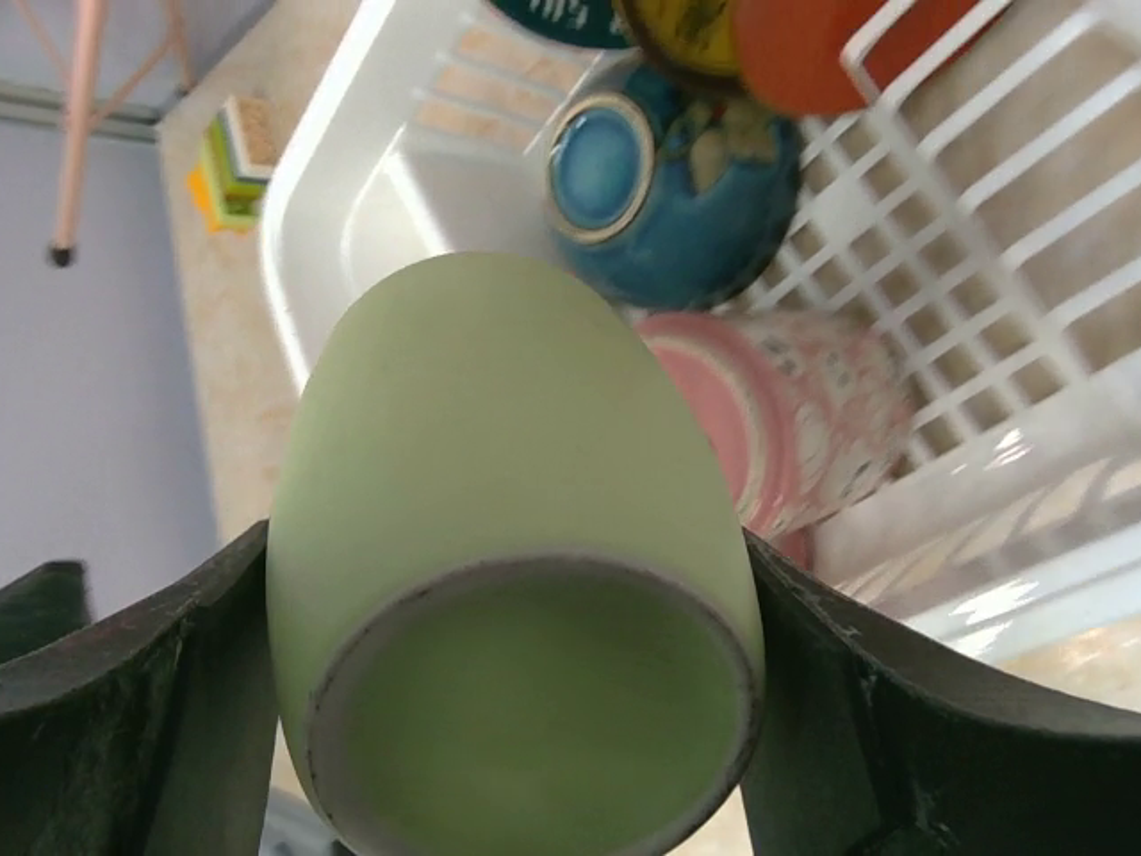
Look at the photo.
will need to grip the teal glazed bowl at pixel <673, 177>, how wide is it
11 cm
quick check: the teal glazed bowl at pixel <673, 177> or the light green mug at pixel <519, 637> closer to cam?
the light green mug
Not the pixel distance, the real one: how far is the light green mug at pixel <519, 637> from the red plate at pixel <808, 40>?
26 cm
